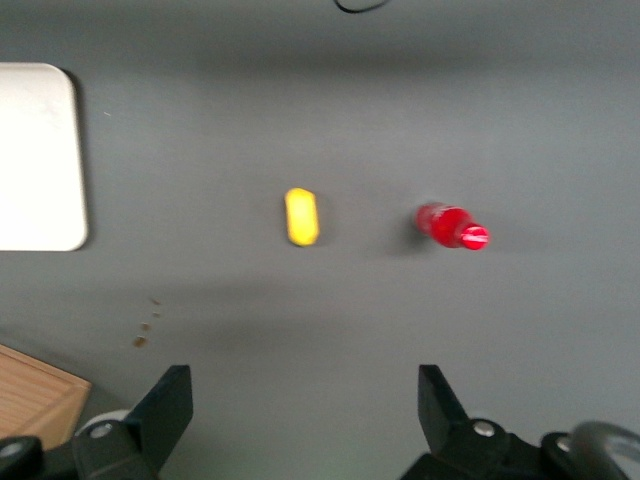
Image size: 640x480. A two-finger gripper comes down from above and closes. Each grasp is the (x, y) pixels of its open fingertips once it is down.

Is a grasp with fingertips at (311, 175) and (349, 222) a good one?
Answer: No

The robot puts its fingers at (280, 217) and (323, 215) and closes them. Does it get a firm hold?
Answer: Yes

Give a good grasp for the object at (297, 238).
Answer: [[282, 217], [322, 214]]

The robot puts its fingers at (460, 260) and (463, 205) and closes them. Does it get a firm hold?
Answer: Yes

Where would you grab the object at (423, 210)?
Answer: [[458, 261], [469, 204]]

